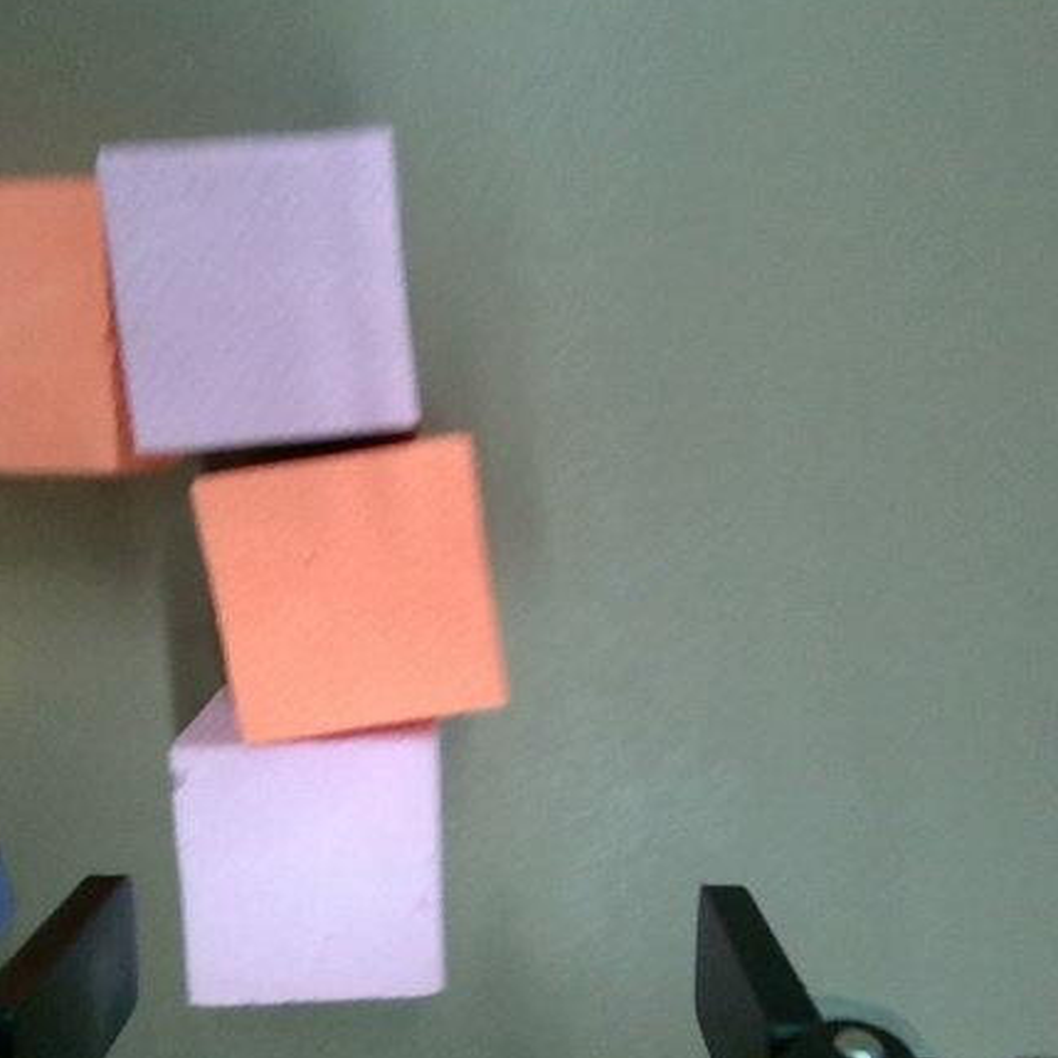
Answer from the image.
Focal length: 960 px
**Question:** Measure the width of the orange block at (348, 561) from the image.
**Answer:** ~5.7 centimetres.

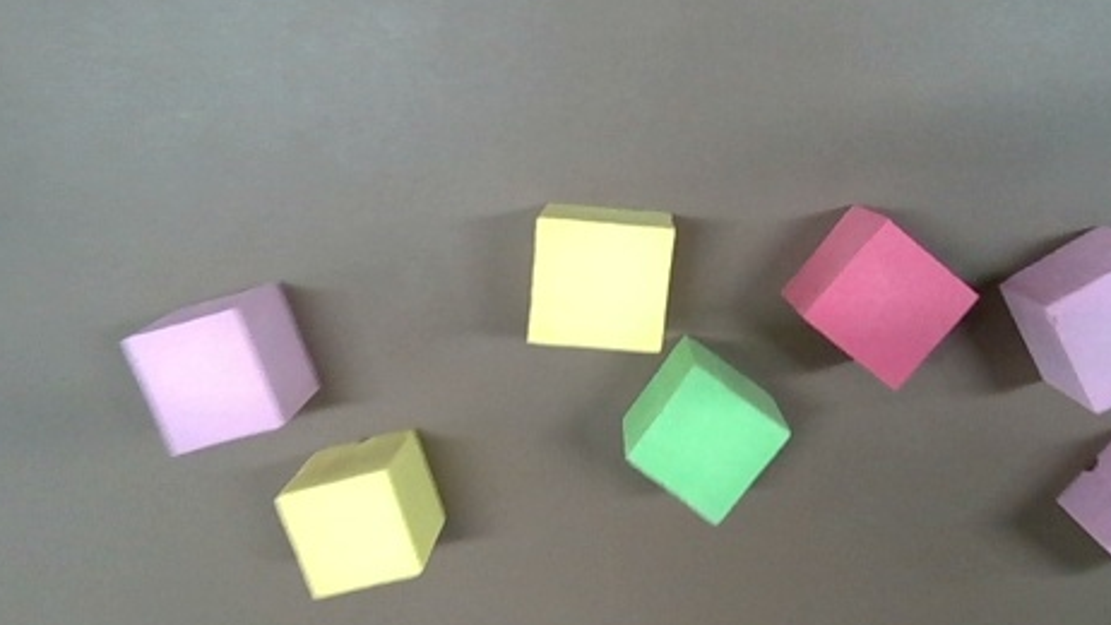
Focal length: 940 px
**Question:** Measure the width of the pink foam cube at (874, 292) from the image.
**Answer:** ~7.9 centimetres.

